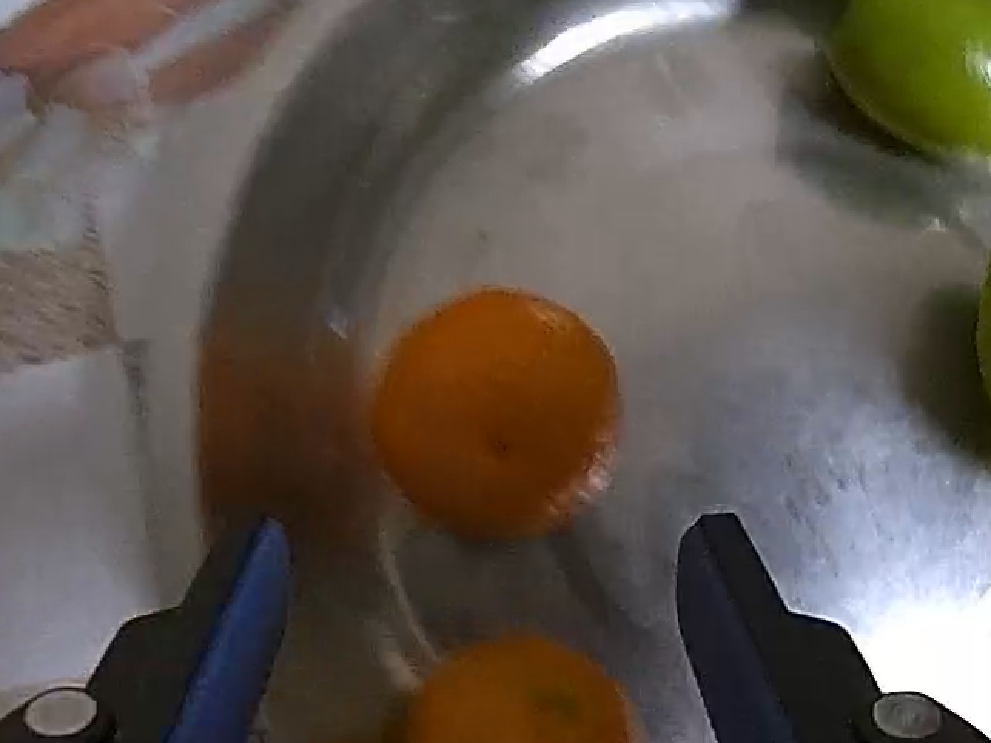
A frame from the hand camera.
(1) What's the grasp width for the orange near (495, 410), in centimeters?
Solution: 3.9 cm.
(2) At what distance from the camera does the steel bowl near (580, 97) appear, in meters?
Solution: 0.193 m.
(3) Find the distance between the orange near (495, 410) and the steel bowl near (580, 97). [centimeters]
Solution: 7.8 cm.
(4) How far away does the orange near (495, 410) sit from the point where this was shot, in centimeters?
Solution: 14.3 cm.
